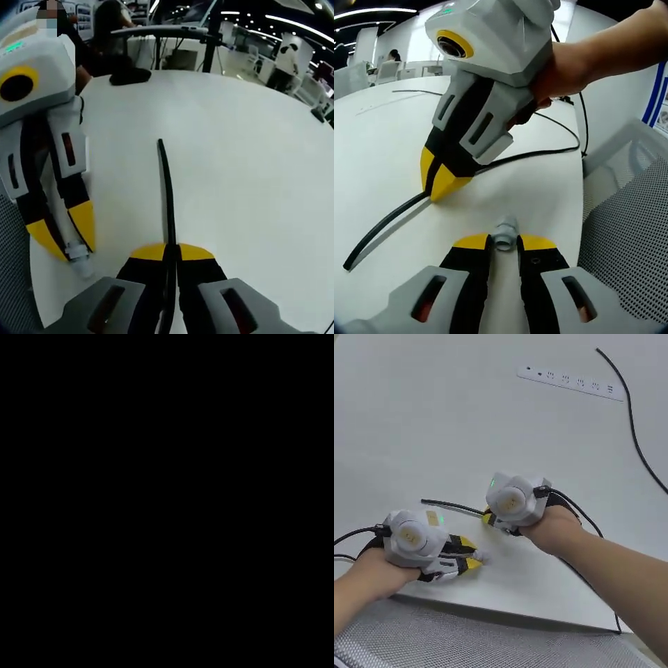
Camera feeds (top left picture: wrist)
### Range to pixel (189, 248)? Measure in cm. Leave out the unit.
9.0

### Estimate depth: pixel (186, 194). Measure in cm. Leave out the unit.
14.9

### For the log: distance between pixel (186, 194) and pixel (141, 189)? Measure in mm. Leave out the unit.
47

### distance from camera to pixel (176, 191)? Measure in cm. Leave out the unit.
15.0

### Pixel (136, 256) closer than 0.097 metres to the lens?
yep

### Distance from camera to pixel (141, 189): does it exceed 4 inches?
yep

